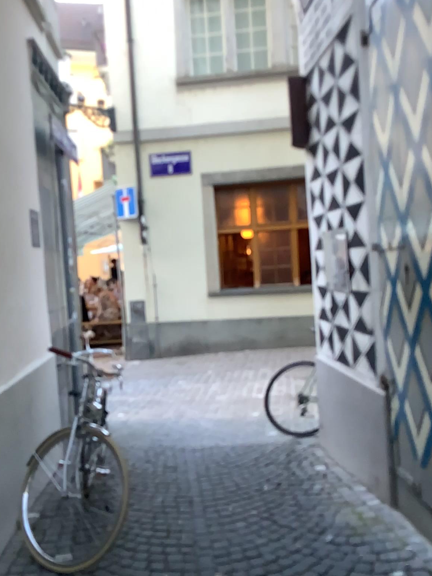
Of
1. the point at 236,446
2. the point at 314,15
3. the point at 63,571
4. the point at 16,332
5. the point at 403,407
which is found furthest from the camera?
the point at 236,446

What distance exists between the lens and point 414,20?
2.56 m

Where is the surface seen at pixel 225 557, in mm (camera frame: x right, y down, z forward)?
(46, 1333, 2903)

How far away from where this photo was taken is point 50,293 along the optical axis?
4.89m

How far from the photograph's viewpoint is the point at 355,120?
3.42 meters

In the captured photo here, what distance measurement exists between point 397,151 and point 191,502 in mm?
2374

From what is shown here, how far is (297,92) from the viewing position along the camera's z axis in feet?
15.2

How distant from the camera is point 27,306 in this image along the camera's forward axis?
4.07m

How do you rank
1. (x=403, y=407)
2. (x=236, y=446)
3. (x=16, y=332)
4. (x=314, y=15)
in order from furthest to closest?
(x=236, y=446), (x=314, y=15), (x=16, y=332), (x=403, y=407)

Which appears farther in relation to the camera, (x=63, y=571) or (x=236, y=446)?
(x=236, y=446)

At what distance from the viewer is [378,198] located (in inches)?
126

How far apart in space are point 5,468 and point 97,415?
567 mm

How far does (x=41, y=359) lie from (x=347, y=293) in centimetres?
228

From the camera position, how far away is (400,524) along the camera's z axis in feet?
9.98

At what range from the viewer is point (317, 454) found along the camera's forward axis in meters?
4.46

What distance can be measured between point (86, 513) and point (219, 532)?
0.76 metres

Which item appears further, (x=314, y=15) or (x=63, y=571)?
(x=314, y=15)

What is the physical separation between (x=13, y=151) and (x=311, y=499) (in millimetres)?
2934

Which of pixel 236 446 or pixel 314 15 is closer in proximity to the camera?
pixel 314 15

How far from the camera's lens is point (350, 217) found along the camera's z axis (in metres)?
3.68

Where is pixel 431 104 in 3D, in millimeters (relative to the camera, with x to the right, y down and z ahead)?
(892, -763, 2465)

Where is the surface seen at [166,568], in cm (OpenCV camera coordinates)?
(-24, 135, 281)

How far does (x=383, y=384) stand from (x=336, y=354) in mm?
903
